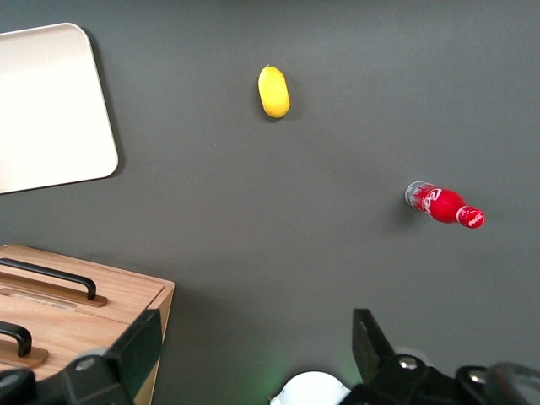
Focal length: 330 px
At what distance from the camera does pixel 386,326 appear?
It's roughly 25.8 in from the lens.
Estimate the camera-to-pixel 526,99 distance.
Roughly 22.6 in.
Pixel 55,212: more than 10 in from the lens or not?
yes
